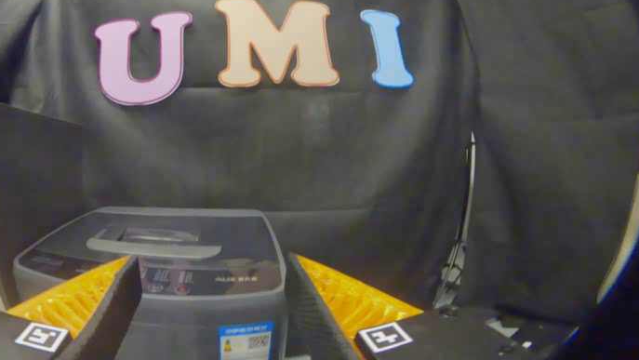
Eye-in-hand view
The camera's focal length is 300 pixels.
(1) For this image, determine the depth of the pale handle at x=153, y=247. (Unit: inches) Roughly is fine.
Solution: 15 inches
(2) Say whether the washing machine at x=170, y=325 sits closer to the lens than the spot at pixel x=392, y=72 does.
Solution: yes
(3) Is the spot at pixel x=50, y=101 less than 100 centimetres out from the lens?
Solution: yes
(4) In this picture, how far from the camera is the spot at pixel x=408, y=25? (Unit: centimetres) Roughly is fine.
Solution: 87 centimetres
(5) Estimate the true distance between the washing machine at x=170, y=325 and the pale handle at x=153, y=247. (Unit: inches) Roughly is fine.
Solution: 6 inches
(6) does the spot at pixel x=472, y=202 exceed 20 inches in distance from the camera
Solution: yes
